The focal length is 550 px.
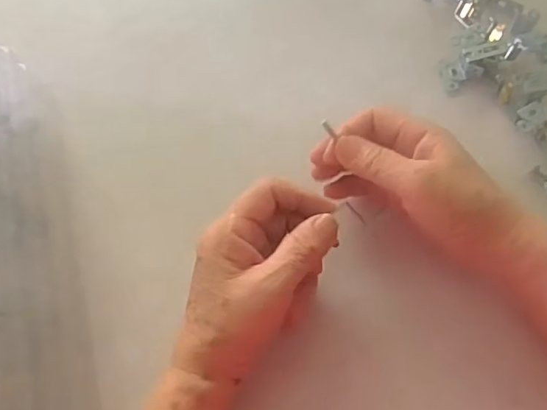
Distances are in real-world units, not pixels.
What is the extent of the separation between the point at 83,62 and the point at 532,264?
16.40 inches

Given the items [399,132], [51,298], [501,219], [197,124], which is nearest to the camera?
[501,219]

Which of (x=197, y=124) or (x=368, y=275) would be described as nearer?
(x=368, y=275)

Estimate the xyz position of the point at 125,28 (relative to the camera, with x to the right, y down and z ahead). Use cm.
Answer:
(-13.2, -16.5, 53.7)

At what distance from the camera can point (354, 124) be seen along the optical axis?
14.67 inches

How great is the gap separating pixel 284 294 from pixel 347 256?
0.217ft

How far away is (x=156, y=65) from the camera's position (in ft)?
1.690

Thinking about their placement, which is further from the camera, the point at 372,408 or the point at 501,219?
the point at 372,408

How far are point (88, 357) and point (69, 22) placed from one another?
0.304 metres

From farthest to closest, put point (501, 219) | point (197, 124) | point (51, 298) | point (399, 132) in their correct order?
point (197, 124), point (51, 298), point (399, 132), point (501, 219)

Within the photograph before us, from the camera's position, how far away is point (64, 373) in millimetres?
431

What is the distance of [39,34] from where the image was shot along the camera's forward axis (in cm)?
54.0

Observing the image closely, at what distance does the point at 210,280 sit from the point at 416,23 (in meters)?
0.293

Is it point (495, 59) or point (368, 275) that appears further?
point (495, 59)

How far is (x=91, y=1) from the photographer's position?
556mm

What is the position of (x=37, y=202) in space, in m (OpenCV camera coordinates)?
(-0.166, -0.004, 0.442)

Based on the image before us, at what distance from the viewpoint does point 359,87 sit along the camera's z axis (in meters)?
0.464

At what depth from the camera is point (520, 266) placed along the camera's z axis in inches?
12.71

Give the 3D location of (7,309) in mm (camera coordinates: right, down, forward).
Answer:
(-156, 61, 376)

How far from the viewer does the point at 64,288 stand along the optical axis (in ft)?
1.452

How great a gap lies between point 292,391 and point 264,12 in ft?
1.084

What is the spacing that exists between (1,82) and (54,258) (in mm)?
138

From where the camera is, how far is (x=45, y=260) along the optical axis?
0.418m
